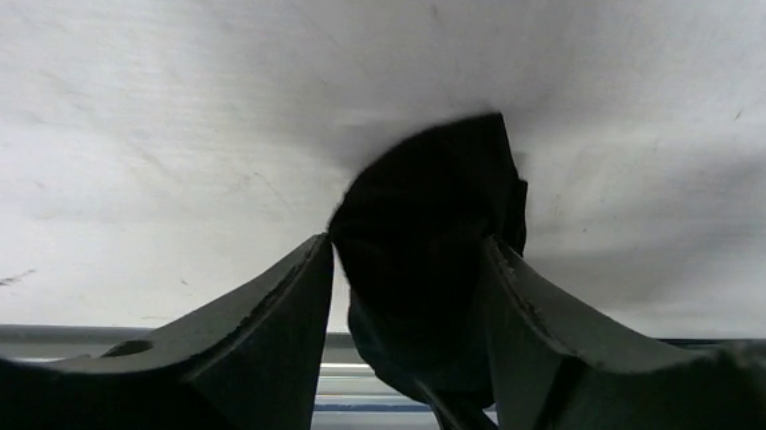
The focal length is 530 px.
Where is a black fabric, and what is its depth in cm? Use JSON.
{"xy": [411, 220], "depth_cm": 15.3}
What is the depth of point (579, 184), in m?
0.177
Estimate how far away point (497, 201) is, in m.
0.154
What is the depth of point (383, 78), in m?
0.142
